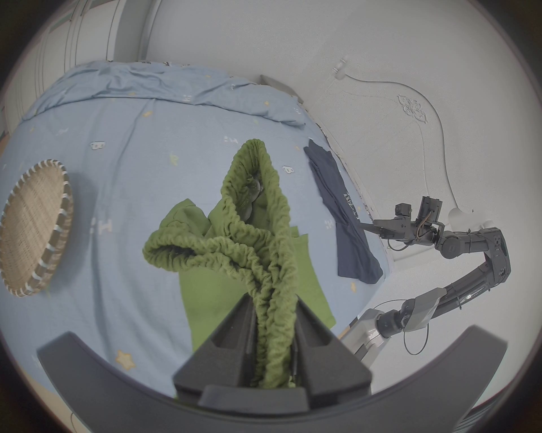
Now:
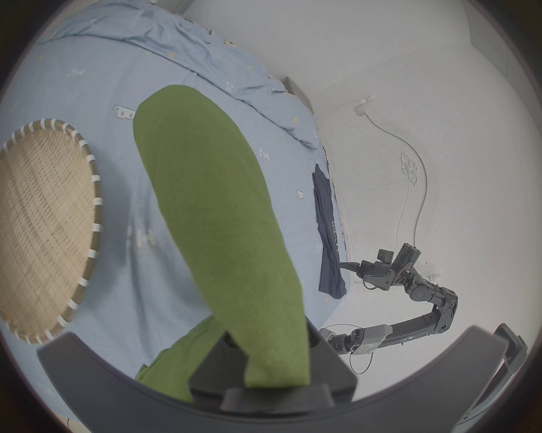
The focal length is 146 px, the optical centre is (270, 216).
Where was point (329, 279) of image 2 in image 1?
[353, 260]
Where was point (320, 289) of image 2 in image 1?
[340, 274]
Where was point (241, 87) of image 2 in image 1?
[197, 94]
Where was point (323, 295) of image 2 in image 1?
[346, 281]
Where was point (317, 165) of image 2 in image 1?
[310, 140]
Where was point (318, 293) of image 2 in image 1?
[339, 279]
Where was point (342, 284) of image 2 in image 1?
[373, 263]
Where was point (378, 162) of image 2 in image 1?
[378, 114]
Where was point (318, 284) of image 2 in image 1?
[336, 268]
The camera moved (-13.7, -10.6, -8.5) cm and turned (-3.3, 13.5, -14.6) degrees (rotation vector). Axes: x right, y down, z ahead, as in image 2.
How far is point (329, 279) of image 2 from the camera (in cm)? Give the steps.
Same point in image 1: (353, 260)
Lens distortion: too large to triangulate
Depth ≈ 63.0 cm
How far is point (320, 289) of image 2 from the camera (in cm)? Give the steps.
Same point in image 1: (340, 274)
Lens distortion: too large to triangulate
Depth ≈ 55.2 cm
